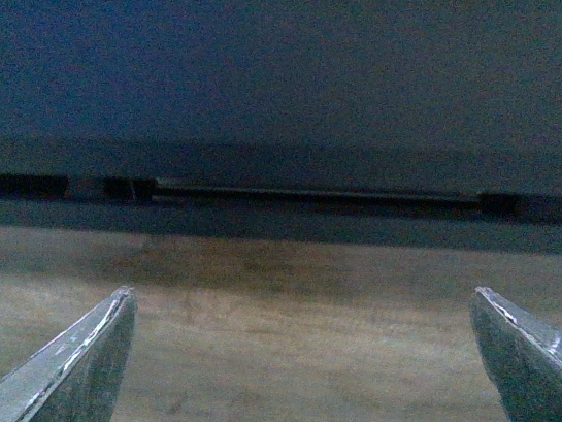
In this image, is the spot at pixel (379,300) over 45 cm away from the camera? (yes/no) No.
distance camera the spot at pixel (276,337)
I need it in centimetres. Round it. Roughly 33 cm.
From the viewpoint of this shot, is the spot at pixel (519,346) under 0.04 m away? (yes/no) No.
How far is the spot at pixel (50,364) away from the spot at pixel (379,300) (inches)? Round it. Roughly 11 in.
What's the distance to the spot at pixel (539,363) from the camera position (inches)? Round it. Roughly 3 in.
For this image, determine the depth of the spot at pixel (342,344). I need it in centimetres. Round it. Roughly 32 cm.
